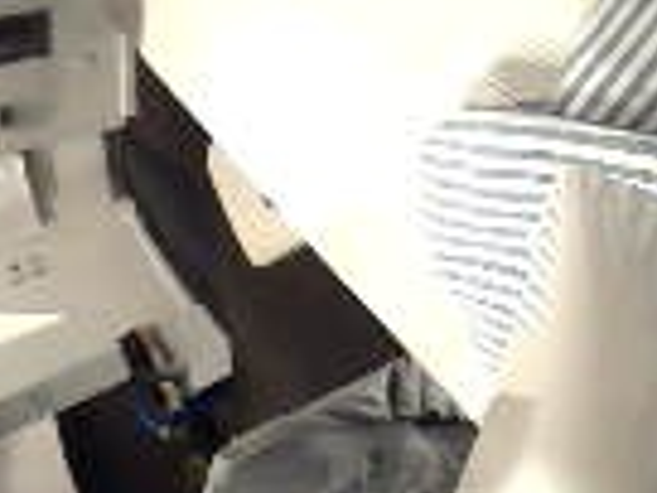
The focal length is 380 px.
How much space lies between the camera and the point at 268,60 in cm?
38.1

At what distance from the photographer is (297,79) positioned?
1.172 ft

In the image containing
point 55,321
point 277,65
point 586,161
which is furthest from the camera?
point 55,321

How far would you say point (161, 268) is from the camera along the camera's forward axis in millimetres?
2896

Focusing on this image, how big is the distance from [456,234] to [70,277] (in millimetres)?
3313

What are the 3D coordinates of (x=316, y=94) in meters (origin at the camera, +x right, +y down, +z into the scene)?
(-0.013, -0.147, 0.344)

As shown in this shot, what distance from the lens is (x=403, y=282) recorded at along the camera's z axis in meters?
0.345

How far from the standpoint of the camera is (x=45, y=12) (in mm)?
1715

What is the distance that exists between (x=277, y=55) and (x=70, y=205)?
328.9 centimetres

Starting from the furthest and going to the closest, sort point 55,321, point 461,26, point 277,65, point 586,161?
point 55,321
point 277,65
point 461,26
point 586,161

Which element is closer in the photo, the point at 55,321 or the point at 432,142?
the point at 432,142

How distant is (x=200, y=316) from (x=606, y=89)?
2.623 m

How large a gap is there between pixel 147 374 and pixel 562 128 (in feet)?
8.486

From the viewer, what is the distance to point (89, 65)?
2.140m

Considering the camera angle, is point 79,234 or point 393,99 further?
point 79,234

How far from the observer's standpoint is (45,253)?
8.954 feet

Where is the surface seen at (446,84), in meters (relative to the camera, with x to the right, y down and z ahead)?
(0.082, -0.114, 0.241)

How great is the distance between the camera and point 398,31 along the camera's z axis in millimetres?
252

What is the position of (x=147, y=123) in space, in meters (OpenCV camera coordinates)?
(-1.254, -0.841, 2.372)

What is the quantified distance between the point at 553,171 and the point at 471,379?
0.773 feet

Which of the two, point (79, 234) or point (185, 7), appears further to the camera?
point (79, 234)

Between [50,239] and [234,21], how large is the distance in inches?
130.77

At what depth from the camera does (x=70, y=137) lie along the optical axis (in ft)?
7.805
